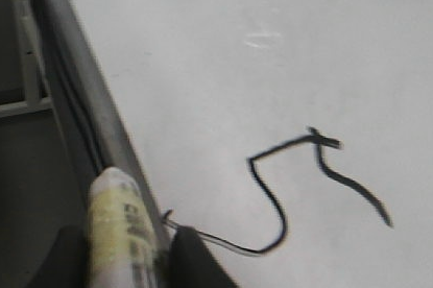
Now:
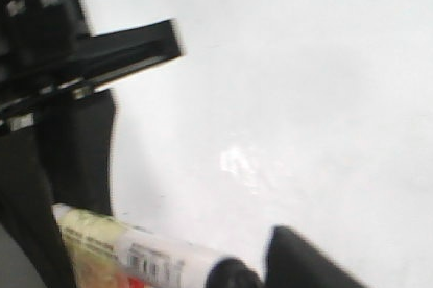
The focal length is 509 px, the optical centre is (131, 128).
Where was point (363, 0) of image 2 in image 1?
out of view
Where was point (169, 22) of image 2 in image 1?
moved
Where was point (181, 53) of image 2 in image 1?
moved
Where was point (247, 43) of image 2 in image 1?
out of view
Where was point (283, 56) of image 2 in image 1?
out of view
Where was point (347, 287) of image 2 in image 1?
on the gripper
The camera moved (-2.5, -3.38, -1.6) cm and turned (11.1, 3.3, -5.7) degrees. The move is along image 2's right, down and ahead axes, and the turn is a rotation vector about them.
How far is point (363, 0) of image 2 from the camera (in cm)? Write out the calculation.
Match in image 1: out of view, so can't triangulate
Depth ≈ 36.1 cm
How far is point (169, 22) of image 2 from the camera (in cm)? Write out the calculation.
Match in image 1: it moved, so can't triangulate
Depth ≈ 23.3 cm
